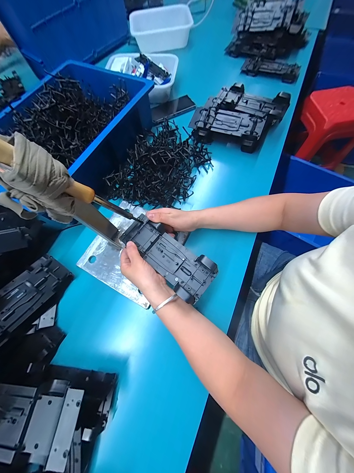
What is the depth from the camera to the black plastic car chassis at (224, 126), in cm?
45.3
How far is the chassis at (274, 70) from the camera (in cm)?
57.8
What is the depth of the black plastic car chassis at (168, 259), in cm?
30.0
